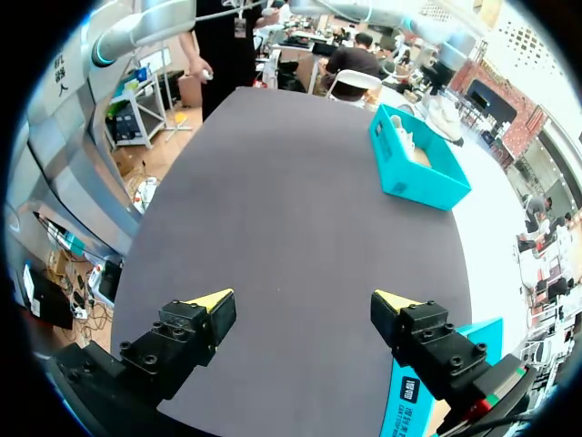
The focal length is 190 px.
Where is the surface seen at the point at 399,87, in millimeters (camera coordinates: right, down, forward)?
(2545, -3635, 3700)

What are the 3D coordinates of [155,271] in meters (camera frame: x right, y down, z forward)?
(-0.325, 0.104, 0.313)

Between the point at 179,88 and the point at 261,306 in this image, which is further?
the point at 179,88

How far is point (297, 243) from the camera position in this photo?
40.9 cm

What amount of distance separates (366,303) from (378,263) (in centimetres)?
10.1

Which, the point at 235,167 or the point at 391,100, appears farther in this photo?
the point at 391,100

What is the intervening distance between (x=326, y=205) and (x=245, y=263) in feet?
0.78

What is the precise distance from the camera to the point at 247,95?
72.3 centimetres

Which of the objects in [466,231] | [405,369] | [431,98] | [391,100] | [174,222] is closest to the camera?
[405,369]

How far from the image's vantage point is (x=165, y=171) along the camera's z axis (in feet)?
4.38

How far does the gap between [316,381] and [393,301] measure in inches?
12.53

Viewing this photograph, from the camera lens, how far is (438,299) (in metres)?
0.39

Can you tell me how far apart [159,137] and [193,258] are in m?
2.11

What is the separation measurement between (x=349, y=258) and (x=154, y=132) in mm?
2291

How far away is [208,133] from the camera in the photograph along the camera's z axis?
0.55 m

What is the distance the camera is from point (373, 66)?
1229 millimetres

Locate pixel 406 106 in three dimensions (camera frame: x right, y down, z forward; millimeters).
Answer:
(899, -1025, 1277)

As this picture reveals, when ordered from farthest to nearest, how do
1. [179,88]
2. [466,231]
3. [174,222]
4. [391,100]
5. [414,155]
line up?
[391,100]
[179,88]
[414,155]
[466,231]
[174,222]

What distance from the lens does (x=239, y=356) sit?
0.906 feet

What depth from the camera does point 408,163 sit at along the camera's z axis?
424 millimetres

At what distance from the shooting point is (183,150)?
1.612 feet

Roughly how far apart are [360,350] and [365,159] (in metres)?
0.56

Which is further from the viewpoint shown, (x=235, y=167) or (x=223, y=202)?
(x=235, y=167)
